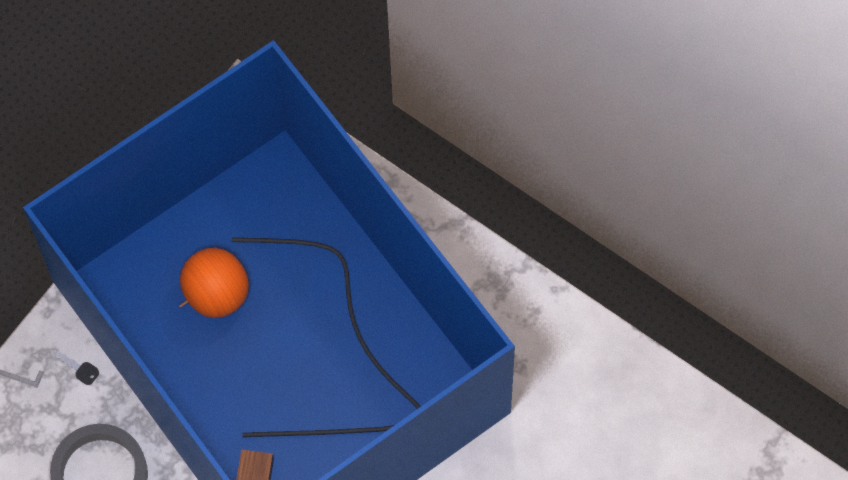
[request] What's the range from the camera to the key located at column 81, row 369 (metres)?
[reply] 2.91
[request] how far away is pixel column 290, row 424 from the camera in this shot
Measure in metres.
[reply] 2.89
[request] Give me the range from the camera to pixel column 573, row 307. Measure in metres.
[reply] 2.93
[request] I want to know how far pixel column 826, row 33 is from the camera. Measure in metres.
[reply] 2.74
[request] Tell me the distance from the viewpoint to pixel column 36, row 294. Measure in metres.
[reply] 3.64
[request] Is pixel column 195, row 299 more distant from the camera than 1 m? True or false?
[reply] true
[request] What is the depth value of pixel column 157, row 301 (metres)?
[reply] 2.94
